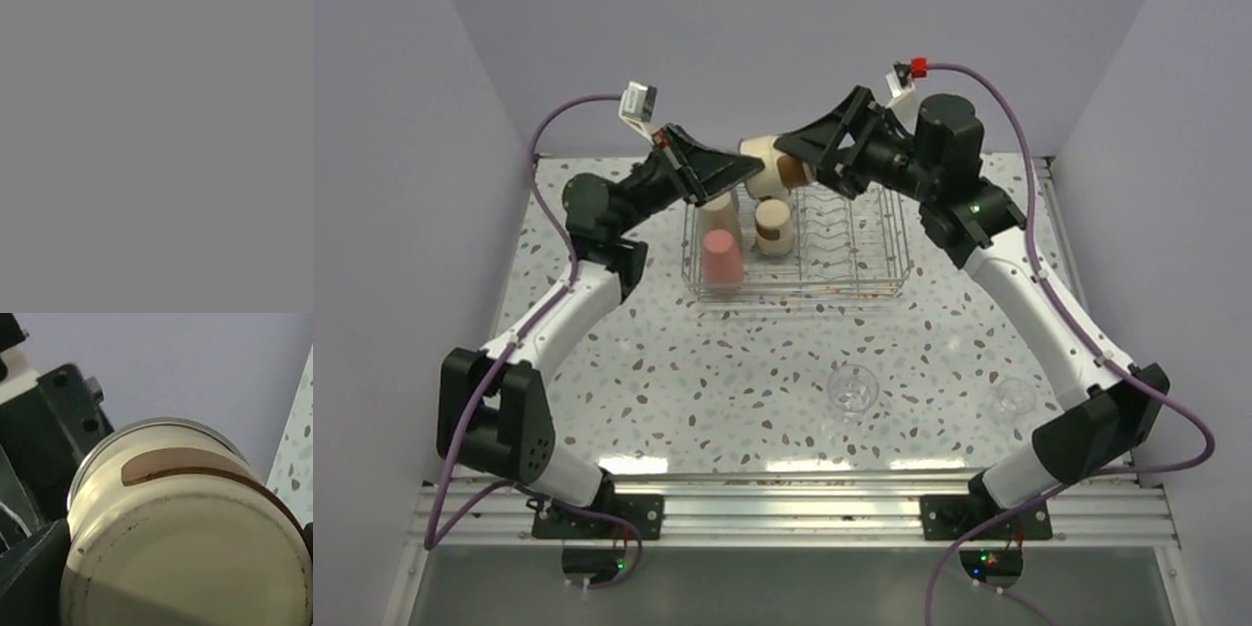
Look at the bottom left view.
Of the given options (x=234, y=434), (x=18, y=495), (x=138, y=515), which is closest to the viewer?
(x=138, y=515)

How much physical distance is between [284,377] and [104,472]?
71.1 cm

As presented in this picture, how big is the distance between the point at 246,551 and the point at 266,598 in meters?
0.01

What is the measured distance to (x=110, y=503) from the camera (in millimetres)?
120

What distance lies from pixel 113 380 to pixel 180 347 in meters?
0.11

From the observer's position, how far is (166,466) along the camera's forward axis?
0.13 m

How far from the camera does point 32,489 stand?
0.823 ft

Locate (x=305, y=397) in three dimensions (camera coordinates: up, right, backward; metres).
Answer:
(0.111, 0.230, -0.753)

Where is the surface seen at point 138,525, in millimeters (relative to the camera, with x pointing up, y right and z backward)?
(-13, -4, -112)

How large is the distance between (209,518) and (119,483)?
0.092 ft

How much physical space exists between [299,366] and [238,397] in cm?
11.8

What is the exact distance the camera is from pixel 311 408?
73.4 cm

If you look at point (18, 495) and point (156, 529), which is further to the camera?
point (18, 495)

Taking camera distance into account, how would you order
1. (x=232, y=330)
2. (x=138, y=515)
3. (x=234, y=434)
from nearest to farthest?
(x=138, y=515)
(x=232, y=330)
(x=234, y=434)

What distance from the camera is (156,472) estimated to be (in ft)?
0.41

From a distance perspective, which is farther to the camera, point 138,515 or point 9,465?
point 9,465

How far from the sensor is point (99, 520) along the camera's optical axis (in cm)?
11.6

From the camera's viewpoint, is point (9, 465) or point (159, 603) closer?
point (159, 603)

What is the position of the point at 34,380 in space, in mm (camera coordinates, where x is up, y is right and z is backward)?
(45, -62, -261)

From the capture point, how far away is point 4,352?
272 mm

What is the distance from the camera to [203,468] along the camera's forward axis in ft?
0.41

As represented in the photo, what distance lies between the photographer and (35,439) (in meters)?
0.25

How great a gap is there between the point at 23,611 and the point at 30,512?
0.342 ft
